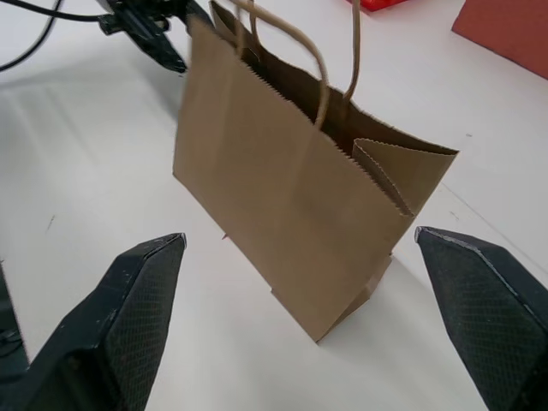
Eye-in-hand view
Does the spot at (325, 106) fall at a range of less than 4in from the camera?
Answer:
No.
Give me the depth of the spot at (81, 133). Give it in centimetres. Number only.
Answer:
33.3
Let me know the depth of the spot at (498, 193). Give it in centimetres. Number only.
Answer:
34.8
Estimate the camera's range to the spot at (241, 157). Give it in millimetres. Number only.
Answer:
237
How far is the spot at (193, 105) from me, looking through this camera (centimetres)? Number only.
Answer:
25.9
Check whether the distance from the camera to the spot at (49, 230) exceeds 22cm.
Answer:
Yes.
